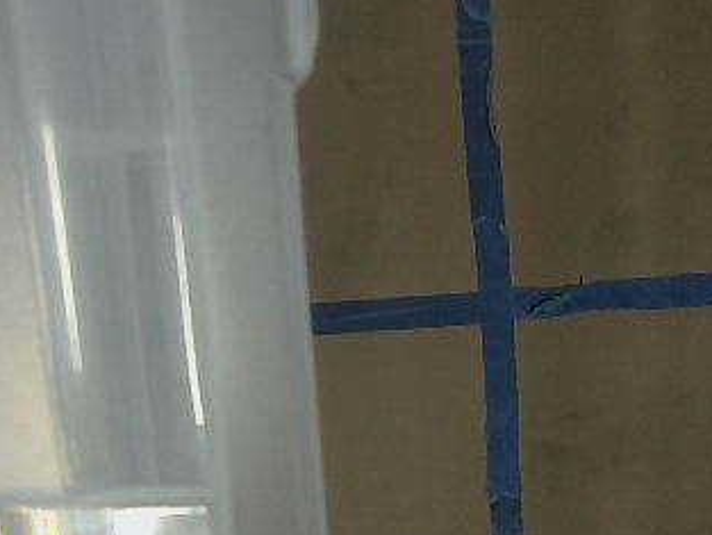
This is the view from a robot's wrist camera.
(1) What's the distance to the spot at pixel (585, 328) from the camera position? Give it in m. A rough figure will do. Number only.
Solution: 0.32
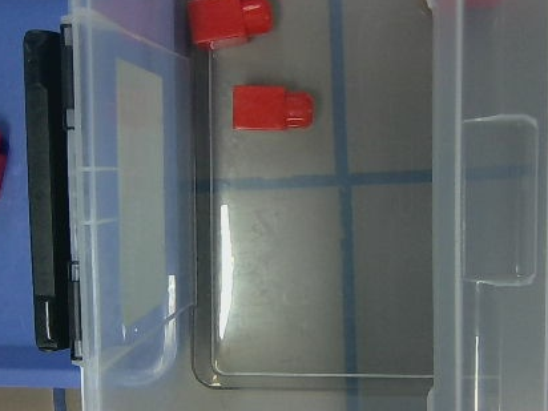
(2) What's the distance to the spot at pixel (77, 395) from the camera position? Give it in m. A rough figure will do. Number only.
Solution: 0.50
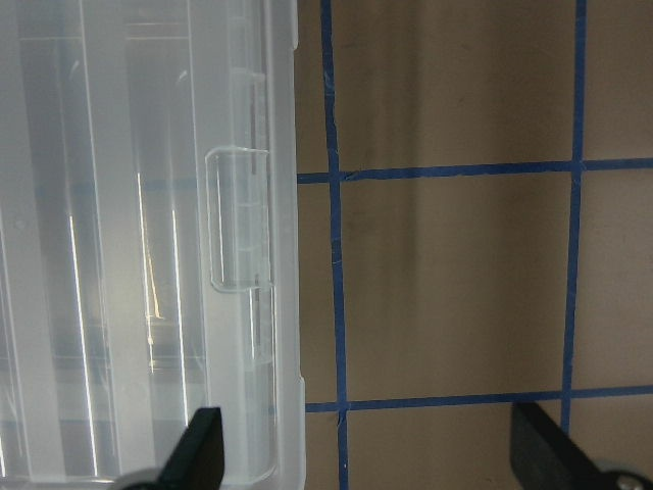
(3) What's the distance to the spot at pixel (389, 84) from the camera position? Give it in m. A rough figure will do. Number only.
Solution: 0.45
